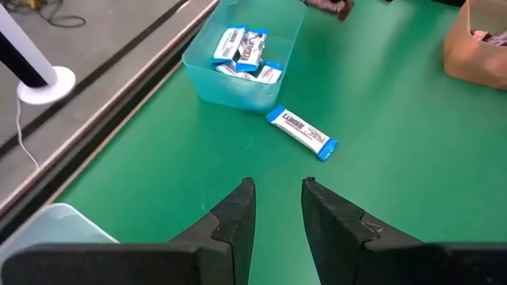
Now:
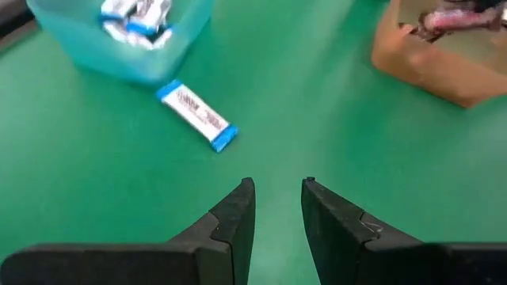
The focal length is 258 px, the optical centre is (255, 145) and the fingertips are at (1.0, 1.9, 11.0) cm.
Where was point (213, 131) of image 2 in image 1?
[318, 144]
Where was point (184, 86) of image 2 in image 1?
[287, 110]
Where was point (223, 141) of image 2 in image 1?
[327, 152]
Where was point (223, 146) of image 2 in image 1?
[327, 156]
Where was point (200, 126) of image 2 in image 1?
[307, 140]
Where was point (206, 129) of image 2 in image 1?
[312, 143]
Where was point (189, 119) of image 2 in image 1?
[297, 135]
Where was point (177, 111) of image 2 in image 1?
[285, 129]
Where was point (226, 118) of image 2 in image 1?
[326, 134]
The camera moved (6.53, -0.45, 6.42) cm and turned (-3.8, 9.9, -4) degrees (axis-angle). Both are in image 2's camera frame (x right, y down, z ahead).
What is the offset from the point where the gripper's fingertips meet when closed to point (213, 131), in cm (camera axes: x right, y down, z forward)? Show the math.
Match in image 1: (318, 144)
Lens distortion: small
Corrected for the turn = (318, 144) rotated by (3.8, -9.9, 4) degrees = (273, 130)
Parallax in x = 273 − 213 = 60 px
Pixels from centre = 273 − 255 = 18 px
Depth = (focal length × move right − pixels from centre × move ahead) ÷ parallax = (258 × 6.53 − 18 × 6.42) ÷ 60 = (1684.74 − 115.56) ÷ 60 = 1569.18 ÷ 60 = 26.2 cm
Right of the camera = (x − centre x) × depth ÷ focal length = (213 − 255) × 26.2 ÷ 258 = -4.3 cm
Down from the camera = (y − centre y) × depth ÷ focal length = (131 − 145) × 26.2 ÷ 258 = -1.4 cm
From the fingertips = (right, down, depth) − fingertips = (-4.3, -1.4, 26.2) − (1.0, 1.9, 11.0) = (-5.3, -3.3, 15.2) cm
Is that point where the fingertips would close? no
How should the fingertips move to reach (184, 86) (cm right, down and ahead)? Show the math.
Match in image 1: (287, 110)
Lens distortion: small
Corrected for the turn = (287, 110) rotated by (3.8, -9.9, 4) degrees = (245, 93)
Parallax in x = 245 − 184 = 61 px
Pixels from centre = 245 − 255 = -10 px
Depth = (focal length × move right − pixels from centre × move ahead) ÷ parallax = (258 × 6.53 − (-10) × 6.42) ÷ 61 = (1684.74 − (-64.2)) ÷ 61 = 1748.94 ÷ 61 = 28.7 cm
Right of the camera ≈ -8.1 cm
Down from the camera ≈ -6.5 cm
From the fingertips = (right, down, depth) − fingertips = (-8.1, -6.5, 28.7) − (1.0, 1.9, 11.0) = (-9.1, -8.4, 17.7) cm
Is that point where the fingertips would close? no
